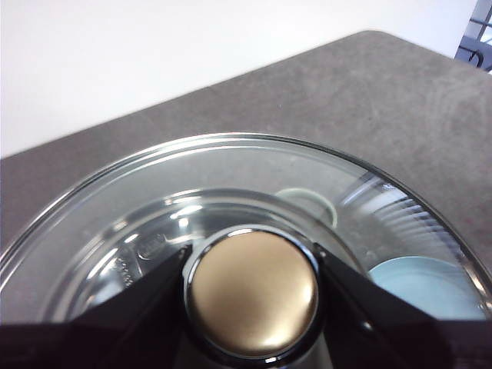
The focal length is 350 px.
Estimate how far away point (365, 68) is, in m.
0.801
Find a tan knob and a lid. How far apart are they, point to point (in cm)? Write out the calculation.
Tan knob: pixel (254, 294), depth ≈ 9.6 cm
Lid: pixel (171, 196), depth ≈ 18.0 cm
Difference in the image plane ≈ 4.8 cm
Depth difference = 18.0 - 9.6 = 8.4 cm
Straight-line distance = √(difference in the image plane² + depth difference²) = √(4.8² + 8.4²) = 9.7 cm
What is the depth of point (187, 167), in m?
0.187
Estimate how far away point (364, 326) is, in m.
0.083
